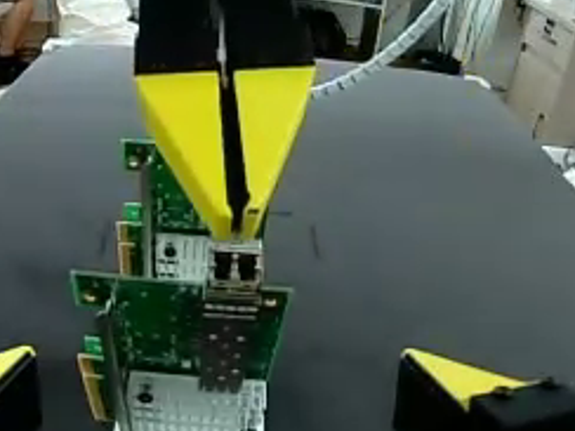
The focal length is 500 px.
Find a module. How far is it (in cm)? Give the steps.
Location: (180, 352)
Edges: (74, 285), (279, 331)
Span in the image = √((279 - 74)² + (331 - 285)²) = 210 px
Physical span ≈ 6.5 cm
Distance = focal length × physical span / span in the image = 500 × 6.5 / 210 = 15.5 cm
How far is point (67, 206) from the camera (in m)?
0.41
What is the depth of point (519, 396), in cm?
6.9
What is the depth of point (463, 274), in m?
0.36
